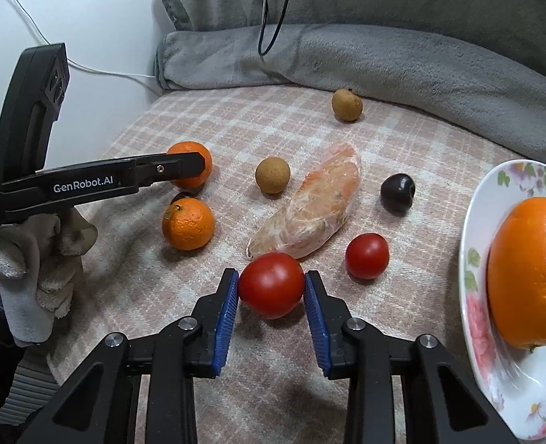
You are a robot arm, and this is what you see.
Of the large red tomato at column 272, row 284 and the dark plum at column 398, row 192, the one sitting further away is the dark plum.
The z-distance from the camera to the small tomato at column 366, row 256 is 120mm.
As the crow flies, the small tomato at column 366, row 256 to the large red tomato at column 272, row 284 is 50mm.
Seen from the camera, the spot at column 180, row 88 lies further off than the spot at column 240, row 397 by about 237mm.
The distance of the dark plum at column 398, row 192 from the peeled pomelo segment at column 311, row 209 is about 57mm.
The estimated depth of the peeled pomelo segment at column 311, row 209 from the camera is 135mm.
